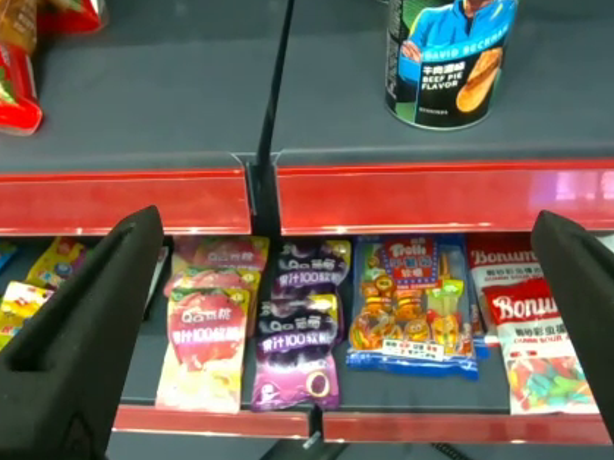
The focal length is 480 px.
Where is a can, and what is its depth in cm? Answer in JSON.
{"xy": [453, 10], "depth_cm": 21.7}
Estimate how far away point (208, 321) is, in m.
0.646
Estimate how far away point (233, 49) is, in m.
0.352
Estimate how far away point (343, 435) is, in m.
0.600
